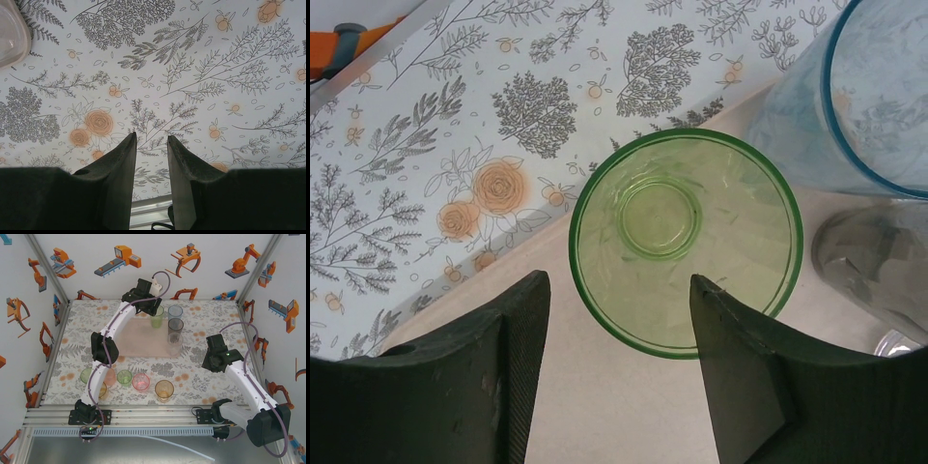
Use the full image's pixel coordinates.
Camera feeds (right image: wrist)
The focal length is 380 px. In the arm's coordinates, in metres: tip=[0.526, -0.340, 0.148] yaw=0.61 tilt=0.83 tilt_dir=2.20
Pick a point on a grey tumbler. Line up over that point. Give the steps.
Grey tumbler: pixel (875, 261)
Going straight down, the gripper lands at: (625, 252)
Gap right in the picture: about 0.127 m
Gap up in the picture: about 0.002 m
Picture right, in the arm's axes = (cos(yaw), sin(yaw)) = (cos(0.61), sin(0.61)) = (0.820, 0.573)
Picture up, in the arm's axes = (-sin(yaw), cos(yaw)) = (-0.573, 0.820)
Move = gap right * picture right + gap up * picture up = 0.127 * (0.820, 0.573) + 0.002 * (-0.573, 0.820) = (0.103, 0.074) m
Target = tip + move = (0.526, -0.340) + (0.103, 0.074) = (0.629, -0.266) m
Length of the move = sqrt(0.103^2 + 0.074^2) = 0.127 m
Lined up before the move (within 0.02 m)? 0.127 >= 0.02, so no
